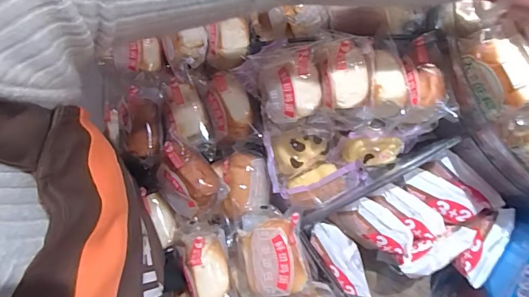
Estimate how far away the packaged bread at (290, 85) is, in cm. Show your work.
Opposite edges: (292, 46), (292, 123)
Real size ≈ 10.0 cm
Size in pixels = 123 - 46 = 77 px
Focal length ≈ 410 px
Depth = focal length × real size / size in pixels = 410 × 10.0 / 77 = 53.2 cm
